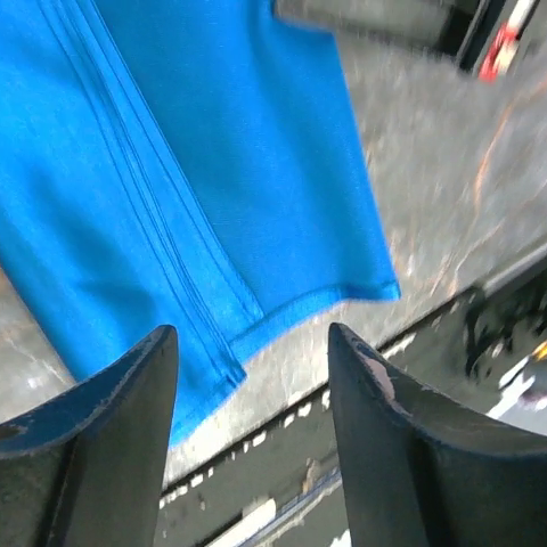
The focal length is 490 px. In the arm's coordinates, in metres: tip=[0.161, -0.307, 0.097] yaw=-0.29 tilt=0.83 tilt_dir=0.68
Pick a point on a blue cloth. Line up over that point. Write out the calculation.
Blue cloth: pixel (133, 128)
Going straight down, the gripper lands at: (152, 280)
Offset right in the image ≈ -0.004 m
Offset up in the image ≈ 0.065 m
Image right, in the arm's axes = (cos(yaw), sin(yaw)) = (cos(-0.29), sin(-0.29)) = (0.958, -0.286)
Image up, in the arm's axes = (-sin(yaw), cos(yaw)) = (0.286, 0.958)
Move = offset right × image right + offset up × image up = -0.004 × (0.958, -0.286) + 0.065 × (0.286, 0.958) = (0.015, 0.063) m
Target = tip + move = (0.161, -0.307) + (0.015, 0.063) = (0.176, -0.244) m
Length of the move = √(0.015² + 0.063²) = 0.065 m
Lined up before the move (within 0.02 m)? 0.065 ≥ 0.02, so no
